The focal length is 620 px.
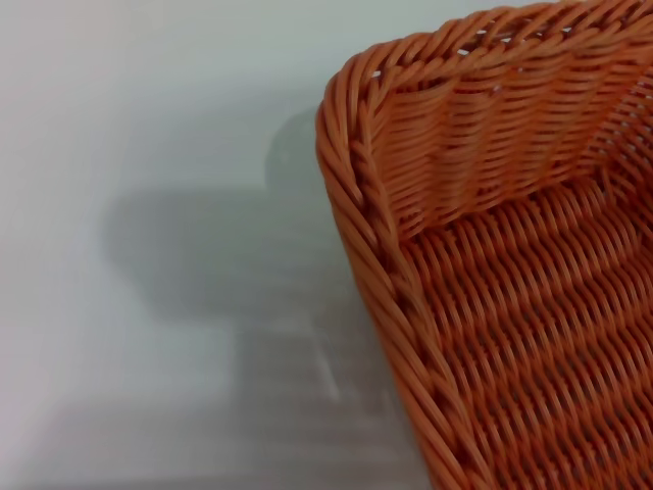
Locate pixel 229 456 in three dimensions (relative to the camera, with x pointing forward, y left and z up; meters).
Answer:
(0.317, 0.046, -0.106)

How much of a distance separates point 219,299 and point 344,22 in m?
0.21

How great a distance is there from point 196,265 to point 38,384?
0.321 feet

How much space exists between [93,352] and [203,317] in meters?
0.06

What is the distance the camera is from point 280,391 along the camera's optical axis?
0.33 metres

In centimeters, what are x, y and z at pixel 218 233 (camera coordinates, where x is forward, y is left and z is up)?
(35.6, 5.8, 0.8)

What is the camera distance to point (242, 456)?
1.045 feet

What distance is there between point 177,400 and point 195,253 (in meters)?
0.08

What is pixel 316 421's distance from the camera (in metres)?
0.33

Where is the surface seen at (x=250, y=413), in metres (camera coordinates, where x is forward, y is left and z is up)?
(0.326, 0.036, -0.087)

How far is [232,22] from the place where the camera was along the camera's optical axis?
15.93 inches

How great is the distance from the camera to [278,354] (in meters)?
0.34

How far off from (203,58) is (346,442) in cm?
24.6

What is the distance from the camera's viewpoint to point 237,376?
0.33 m

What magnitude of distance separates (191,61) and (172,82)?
0.062 ft

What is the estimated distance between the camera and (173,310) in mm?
336

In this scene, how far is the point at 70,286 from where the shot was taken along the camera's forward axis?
0.33m

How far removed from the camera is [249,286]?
0.35 m
